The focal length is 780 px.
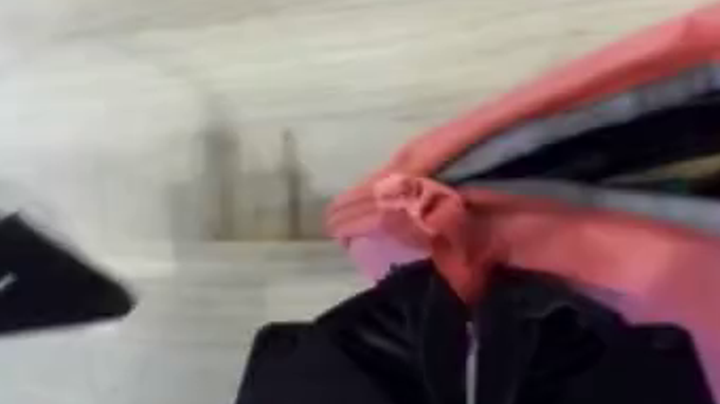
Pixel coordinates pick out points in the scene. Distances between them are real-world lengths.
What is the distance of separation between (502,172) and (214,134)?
165 millimetres

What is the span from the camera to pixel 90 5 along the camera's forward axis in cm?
37.0

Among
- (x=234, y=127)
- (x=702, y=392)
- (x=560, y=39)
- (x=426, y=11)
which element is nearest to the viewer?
(x=702, y=392)

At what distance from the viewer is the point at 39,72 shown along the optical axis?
38.2 centimetres

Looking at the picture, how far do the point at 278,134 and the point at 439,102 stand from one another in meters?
0.070

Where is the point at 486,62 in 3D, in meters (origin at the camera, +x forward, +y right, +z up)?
(0.285, 0.047, 0.052)

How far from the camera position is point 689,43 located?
0.189 m

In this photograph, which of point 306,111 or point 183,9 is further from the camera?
point 183,9

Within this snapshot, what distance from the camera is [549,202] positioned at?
19.8cm

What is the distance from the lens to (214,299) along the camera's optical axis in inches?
13.12

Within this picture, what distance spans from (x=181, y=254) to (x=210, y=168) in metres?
0.039

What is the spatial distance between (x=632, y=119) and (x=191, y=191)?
20.0 cm

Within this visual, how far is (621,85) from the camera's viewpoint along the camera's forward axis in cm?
19.5

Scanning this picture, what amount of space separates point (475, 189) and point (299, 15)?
150 millimetres

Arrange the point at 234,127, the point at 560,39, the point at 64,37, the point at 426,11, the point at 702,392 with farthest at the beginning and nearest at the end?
the point at 64,37
the point at 234,127
the point at 426,11
the point at 560,39
the point at 702,392

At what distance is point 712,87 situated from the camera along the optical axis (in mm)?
194

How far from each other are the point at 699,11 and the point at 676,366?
0.103 meters

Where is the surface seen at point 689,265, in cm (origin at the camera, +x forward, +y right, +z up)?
(19.1, 8.5, -1.6)

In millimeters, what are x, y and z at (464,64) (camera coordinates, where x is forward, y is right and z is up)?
(288, 39, 51)

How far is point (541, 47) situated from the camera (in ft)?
0.903

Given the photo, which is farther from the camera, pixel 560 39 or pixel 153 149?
pixel 153 149

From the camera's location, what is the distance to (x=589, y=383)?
13.2cm

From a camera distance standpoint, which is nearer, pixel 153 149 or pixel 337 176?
pixel 337 176
